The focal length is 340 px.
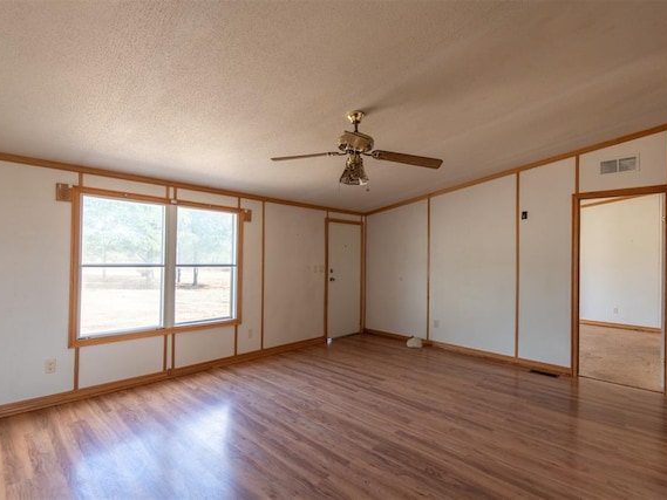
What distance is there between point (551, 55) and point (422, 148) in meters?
1.46

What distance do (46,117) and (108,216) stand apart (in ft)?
4.45

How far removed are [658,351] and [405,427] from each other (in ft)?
16.1

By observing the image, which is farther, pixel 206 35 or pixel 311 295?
pixel 311 295

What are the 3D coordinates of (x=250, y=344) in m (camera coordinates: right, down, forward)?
(-1.19, 1.35, 4.79)

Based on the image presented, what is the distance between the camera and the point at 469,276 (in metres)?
5.25

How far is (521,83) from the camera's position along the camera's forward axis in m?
2.60

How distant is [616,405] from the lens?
3364 millimetres

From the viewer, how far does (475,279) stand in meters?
5.18

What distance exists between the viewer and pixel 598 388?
151 inches

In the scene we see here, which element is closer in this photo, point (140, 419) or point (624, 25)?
point (624, 25)

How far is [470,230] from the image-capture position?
5.25 meters

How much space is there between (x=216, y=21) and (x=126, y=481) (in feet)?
8.90

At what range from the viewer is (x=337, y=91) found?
238 cm

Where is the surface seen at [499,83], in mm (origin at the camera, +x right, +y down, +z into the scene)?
(1226, -1230, 2559)

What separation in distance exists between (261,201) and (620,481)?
4533mm

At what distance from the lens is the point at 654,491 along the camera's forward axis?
2117 millimetres

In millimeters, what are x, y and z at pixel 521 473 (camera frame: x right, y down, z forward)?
(1218, 1460, 2259)

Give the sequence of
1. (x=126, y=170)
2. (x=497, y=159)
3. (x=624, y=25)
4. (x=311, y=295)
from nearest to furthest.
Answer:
(x=624, y=25) → (x=126, y=170) → (x=497, y=159) → (x=311, y=295)

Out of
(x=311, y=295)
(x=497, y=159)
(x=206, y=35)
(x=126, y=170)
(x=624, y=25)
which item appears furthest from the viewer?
(x=311, y=295)

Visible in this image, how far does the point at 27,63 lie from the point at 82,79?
0.25m

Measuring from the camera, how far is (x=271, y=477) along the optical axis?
7.14 ft

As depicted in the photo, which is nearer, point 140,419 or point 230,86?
point 230,86
